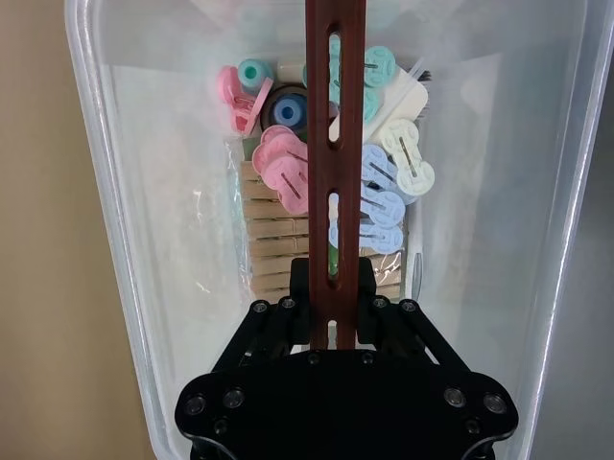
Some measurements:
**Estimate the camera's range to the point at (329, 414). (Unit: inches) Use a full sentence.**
The point at (329, 414) has a depth from the camera of 4.1in.

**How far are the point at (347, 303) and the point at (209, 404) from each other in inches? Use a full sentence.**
The Euclidean distance from the point at (347, 303) to the point at (209, 404) measures 2.8in.

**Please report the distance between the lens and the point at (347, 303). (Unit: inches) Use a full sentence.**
The depth of the point at (347, 303) is 6.3in.

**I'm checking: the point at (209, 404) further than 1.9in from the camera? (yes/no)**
yes

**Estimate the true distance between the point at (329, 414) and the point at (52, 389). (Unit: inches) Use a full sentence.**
As the crow flies, the point at (329, 414) to the point at (52, 389) is 18.7in.

